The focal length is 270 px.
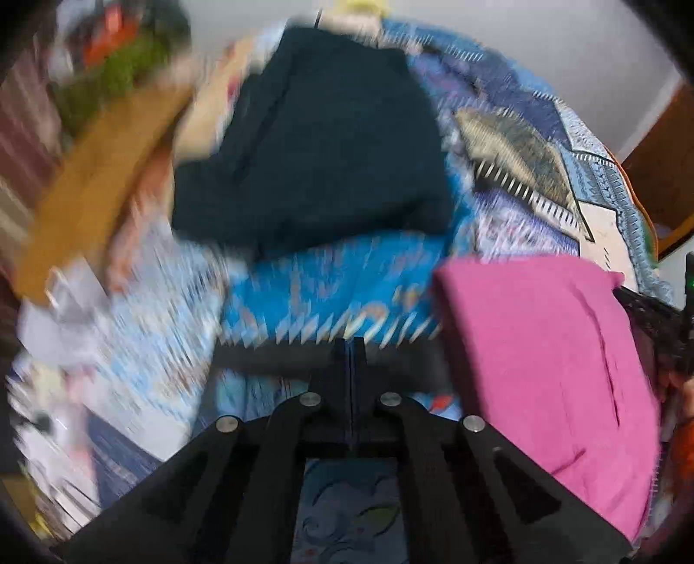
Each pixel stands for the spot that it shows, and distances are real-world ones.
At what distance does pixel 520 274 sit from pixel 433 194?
3.53 inches

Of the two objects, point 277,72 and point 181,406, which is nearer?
point 181,406

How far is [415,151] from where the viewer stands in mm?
199

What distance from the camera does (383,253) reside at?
18.0 cm

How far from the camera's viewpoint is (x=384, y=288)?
154 millimetres

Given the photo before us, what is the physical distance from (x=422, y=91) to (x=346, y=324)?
0.910ft

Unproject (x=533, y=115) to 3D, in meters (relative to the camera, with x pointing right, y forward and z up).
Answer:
(0.358, 0.348, 0.318)

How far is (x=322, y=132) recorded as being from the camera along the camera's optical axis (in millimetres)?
216

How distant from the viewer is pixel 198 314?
201mm

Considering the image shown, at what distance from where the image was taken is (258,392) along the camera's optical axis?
14.4cm

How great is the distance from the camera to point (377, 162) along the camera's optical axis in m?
0.196

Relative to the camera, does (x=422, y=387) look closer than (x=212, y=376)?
Yes

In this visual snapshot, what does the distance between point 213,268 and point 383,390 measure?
207 millimetres

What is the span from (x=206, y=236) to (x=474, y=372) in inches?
8.69

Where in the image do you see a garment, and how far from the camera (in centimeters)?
(312, 143), 21.2 centimeters

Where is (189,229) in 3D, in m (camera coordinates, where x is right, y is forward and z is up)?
(-0.141, 0.203, 0.045)

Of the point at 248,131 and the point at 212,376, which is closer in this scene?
the point at 212,376

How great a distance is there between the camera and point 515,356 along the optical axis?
0.095m
